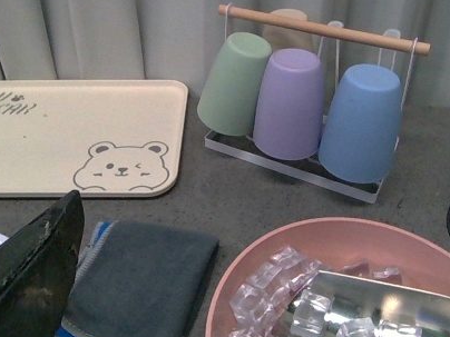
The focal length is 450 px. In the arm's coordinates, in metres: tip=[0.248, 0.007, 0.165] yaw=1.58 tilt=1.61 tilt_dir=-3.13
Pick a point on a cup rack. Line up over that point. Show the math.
Cup rack: at (306, 170)
Where the gripper would land: below the picture
Offset right in the picture ≈ 0.085 m
Offset up in the picture ≈ 0.350 m
Picture right, in the arm's axes = (cos(yaw), sin(yaw)) = (cos(1.58), sin(1.58)) = (-0.009, 1.000)
Picture up, in the arm's axes = (-sin(yaw), cos(yaw)) = (-1.000, -0.009)
Move = offset right × picture right + offset up × picture up = 0.085 × (-0.009, 1.000) + 0.350 × (-1.000, -0.009) = (-0.351, 0.082) m
New position = tip + move = (0.248, 0.007) + (-0.351, 0.082) = (-0.103, 0.089) m
Length of the move = √((-0.351)² + 0.082²) = 0.360 m
Lined up to begin with (within 0.02 m)? 0.360 ≥ 0.02, so no
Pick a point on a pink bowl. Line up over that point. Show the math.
Pink bowl: at (336, 241)
Where the gripper would land: below the picture
Offset right in the picture ≈ 0.077 m
Offset up in the picture ≈ 0.177 m
Picture right, in the arm's axes = (cos(yaw), sin(yaw)) = (cos(1.58), sin(1.58)) = (-0.009, 1.000)
Picture up, in the arm's axes = (-sin(yaw), cos(yaw)) = (-1.000, -0.009)
Move = offset right × picture right + offset up × picture up = 0.077 × (-0.009, 1.000) + 0.177 × (-1.000, -0.009) = (-0.178, 0.075) m
New position = tip + move = (0.248, 0.007) + (-0.178, 0.075) = (0.070, 0.082) m
Length of the move = √((-0.178)² + 0.075²) = 0.193 m
Lined up to begin with (within 0.02 m)? 0.193 ≥ 0.02, so no
